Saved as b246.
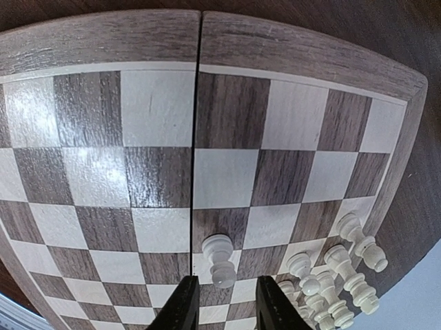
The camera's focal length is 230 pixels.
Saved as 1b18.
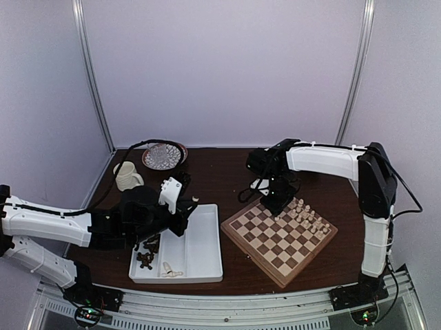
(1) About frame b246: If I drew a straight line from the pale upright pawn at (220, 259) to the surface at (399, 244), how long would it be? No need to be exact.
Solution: 0.26 meters
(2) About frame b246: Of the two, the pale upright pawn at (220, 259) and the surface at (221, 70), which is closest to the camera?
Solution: the surface at (221, 70)
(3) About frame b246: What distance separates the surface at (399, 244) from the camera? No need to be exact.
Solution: 0.22 meters
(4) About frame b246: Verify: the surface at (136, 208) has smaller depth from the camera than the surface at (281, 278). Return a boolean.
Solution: true
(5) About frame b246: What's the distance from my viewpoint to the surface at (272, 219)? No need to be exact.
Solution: 0.12 meters
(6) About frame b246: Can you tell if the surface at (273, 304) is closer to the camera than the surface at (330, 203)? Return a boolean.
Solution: true
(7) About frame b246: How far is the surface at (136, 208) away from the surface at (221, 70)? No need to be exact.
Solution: 0.07 meters
